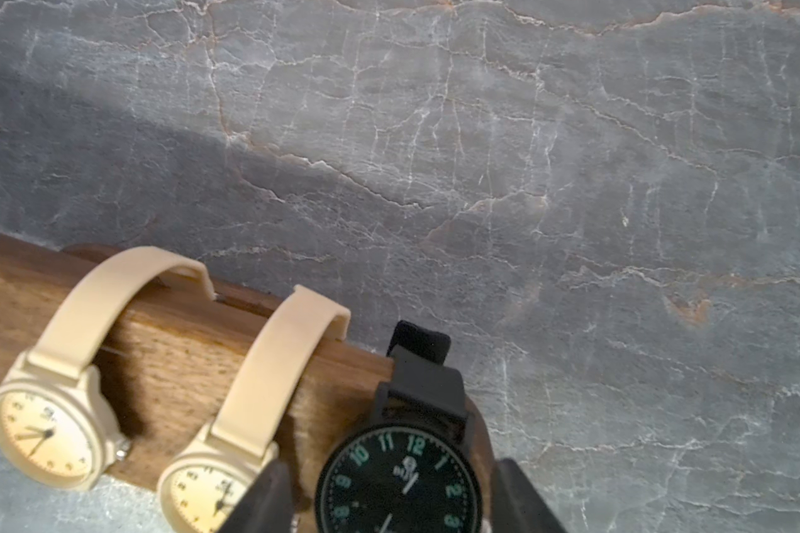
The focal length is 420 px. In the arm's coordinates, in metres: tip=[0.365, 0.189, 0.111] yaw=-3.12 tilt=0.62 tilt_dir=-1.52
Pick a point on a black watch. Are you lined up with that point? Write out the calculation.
Black watch: at (398, 486)
Where the gripper would land if lowered straight down: (389, 487)
Error right in the image ~ 0.002 m
Error up in the image ~ 0.003 m
Image right, in the arm's axes = (cos(yaw), sin(yaw)) = (cos(-3.12), sin(-3.12)) = (-1.000, -0.022)
Image up, in the arm's axes = (-sin(yaw), cos(yaw)) = (0.022, -1.000)
Move = error right * image right + error up * image up = 0.002 * (-1.000, -0.022) + 0.003 * (0.022, -1.000) = (-0.002, -0.003) m
Target = tip + move = (0.365, 0.189) + (-0.002, -0.003) = (0.363, 0.186) m
Length of the move = sqrt((-0.002)**2 + (-0.003)**2) = 0.004 m
Lined up (within 0.02 m)? 0.004 < 0.02, so yes
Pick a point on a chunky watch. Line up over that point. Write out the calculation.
Chunky watch: at (209, 475)
Where the gripper would land if lowered straight down: (389, 487)
Error right in the image ~ -0.043 m
Error up in the image ~ 0.000 m
Image right, in the arm's axes = (cos(yaw), sin(yaw)) = (cos(-3.12), sin(-3.12)) = (-1.000, -0.022)
Image up, in the arm's axes = (-sin(yaw), cos(yaw)) = (0.022, -1.000)
Move = error right * image right + error up * image up = -0.043 * (-1.000, -0.022) + 0.000 * (0.022, -1.000) = (0.043, 0.001) m
Target = tip + move = (0.365, 0.189) + (0.043, 0.001) = (0.408, 0.190) m
Length of the move = sqrt(0.043**2 + 0.001**2) = 0.043 m
Lined up to begin with (within 0.02 m)? 0.043 >= 0.02, so no
